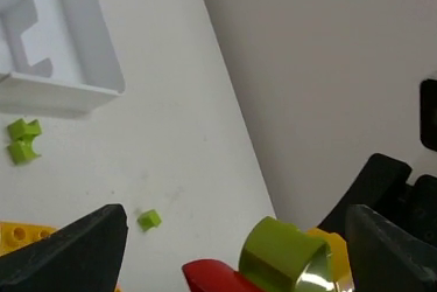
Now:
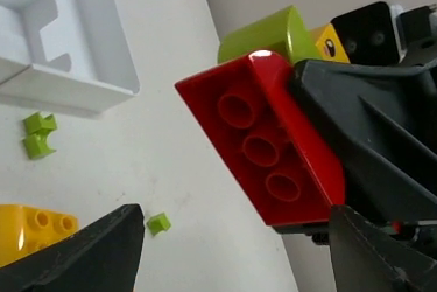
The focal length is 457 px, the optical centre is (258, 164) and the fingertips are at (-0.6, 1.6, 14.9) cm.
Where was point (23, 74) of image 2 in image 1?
[5, 82]
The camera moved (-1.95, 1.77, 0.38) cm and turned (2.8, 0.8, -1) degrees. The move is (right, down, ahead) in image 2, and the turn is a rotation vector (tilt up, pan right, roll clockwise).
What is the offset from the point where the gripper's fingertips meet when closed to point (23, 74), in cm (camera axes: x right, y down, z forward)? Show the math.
Match in image 1: (5, 82)
Lens distortion: small
Without the rotation = (5, 82) rotated by (-2.8, -0.8, 1) degrees = (0, 100)
Parallax in y = 100 - 74 = 26 px
Pixels from centre = 100 - 164 = -64 px
Depth = (focal length * move down - pixels from centre * move ahead) / parallax = (457 * 1.77 - (-64) * 0.38) / 26 = (808.89 - (-24.32)) / 26 = 833.21 / 26 = 32.0 cm
Right of the camera = (x - centre x) * depth / focal length = (23 - 258) * 32.0 / 457 = -16.5 cm
Down from the camera = (y - centre y) * depth / focal length = (74 - 164) * 32.0 / 457 = -6.3 cm
Offset = (right, down, depth) - fingertips = (-16.5, -6.3, 32.0) - (-0.6, 1.6, 14.9) = (-15.9, -7.9, 17.1) cm
Between the fingers? no
